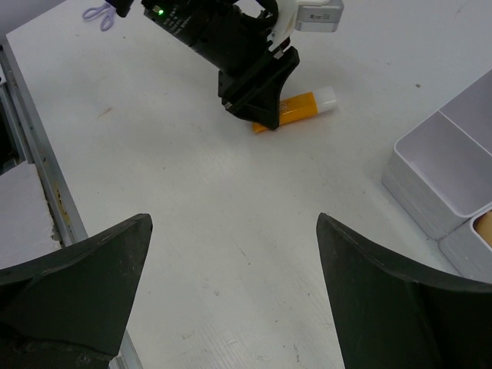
What sideways direction in this view does the white box seen at <467, 250> need to be moved for it to be in line with the gripper?
Answer: left
To reach the orange white-capped tube seen at <301, 107>, which way would the white box seen at <467, 250> need to slide across the image, right or left?
Answer: left
The white box seen at <467, 250> is fixed in place. Closer to the camera or farther from it: which way does the orange white-capped tube seen at <301, 107> have to go to reach it?
Answer: closer
Please state whether the orange white-capped tube seen at <301, 107> is down or up from the white box seen at <467, 250> in the image frame.
Answer: up
